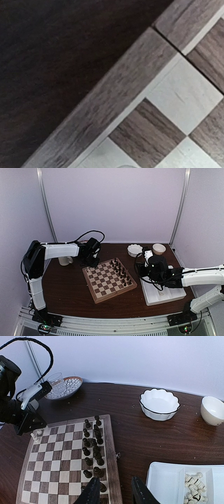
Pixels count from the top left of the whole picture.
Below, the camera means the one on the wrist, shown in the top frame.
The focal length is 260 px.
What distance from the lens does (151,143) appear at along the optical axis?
13.5 centimetres

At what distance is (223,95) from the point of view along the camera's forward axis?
0.127 m

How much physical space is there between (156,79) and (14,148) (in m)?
0.117

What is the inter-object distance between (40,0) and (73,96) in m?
0.070

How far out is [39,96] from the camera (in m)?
0.171

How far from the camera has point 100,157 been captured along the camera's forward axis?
140 millimetres

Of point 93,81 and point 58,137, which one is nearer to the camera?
point 58,137

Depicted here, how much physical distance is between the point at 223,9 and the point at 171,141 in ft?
0.249

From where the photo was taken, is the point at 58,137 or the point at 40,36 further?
the point at 40,36

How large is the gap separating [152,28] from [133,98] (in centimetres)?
3.9

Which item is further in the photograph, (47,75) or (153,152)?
(47,75)

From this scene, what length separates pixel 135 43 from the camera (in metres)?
0.133

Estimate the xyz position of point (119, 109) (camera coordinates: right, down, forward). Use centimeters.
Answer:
(0.4, 1.4, 13.6)

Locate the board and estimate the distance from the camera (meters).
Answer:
(101,102), 0.138 meters

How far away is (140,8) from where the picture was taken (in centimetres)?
15.6

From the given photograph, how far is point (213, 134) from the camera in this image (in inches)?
5.07

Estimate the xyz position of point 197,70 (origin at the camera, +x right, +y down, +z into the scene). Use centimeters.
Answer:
(4.4, -0.6, 12.8)

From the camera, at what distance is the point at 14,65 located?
0.173m
